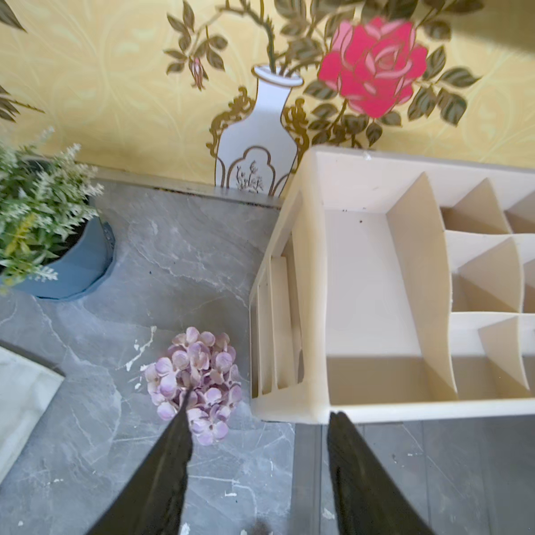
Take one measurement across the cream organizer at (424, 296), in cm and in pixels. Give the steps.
Actual size ~ 15.3 cm
Edge pixels: (424, 159), (430, 418)
Size in the image = sqrt((430 - 424)**2 + (418 - 159)**2) = 259 px
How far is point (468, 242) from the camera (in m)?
0.209
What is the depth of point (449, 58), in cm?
34.1
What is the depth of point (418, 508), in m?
0.373
